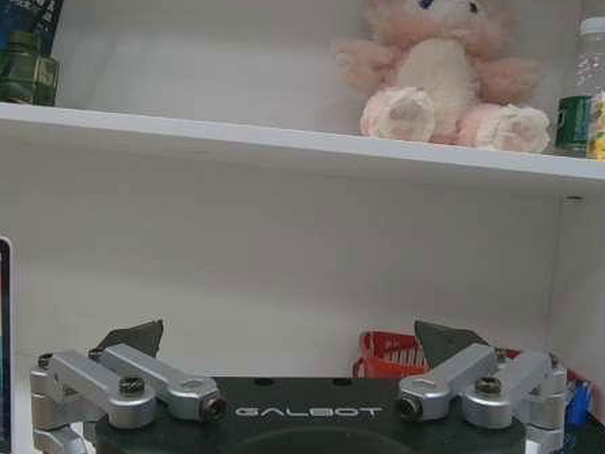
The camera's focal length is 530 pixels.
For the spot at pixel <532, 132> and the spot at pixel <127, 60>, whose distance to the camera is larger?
spot at pixel <127, 60>
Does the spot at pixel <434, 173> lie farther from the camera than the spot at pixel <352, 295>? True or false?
false
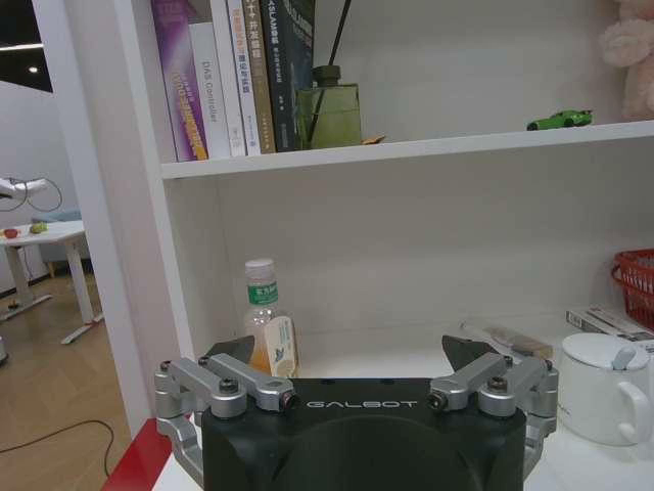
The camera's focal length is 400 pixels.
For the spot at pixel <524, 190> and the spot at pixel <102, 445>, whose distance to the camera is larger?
spot at pixel <102, 445>
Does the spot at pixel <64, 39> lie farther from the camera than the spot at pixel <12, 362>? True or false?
false
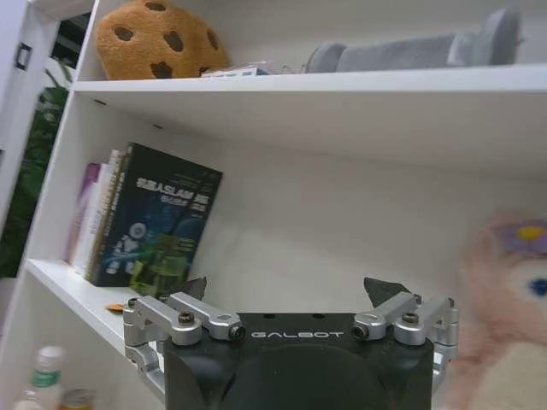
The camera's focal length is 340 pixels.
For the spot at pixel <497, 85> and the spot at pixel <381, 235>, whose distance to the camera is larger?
spot at pixel <381, 235>
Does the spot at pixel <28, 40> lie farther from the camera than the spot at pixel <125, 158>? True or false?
true
